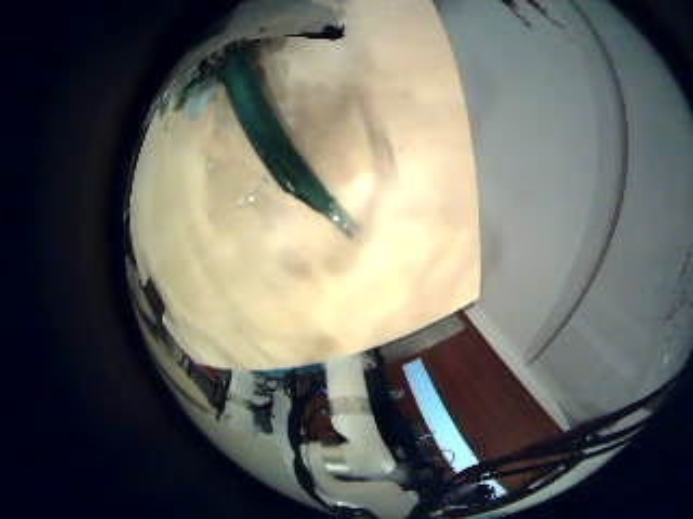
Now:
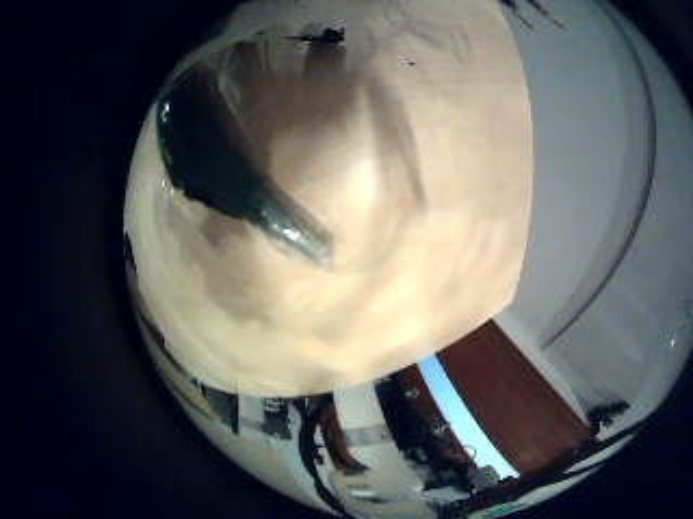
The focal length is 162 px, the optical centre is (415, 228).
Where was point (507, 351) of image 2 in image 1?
[494, 366]
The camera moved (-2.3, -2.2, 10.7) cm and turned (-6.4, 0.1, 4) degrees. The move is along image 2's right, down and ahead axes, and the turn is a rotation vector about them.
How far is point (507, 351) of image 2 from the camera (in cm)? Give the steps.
In image 1: (494, 366)
Lens distortion: too large to triangulate
Depth by eye ≈ 95.0 cm
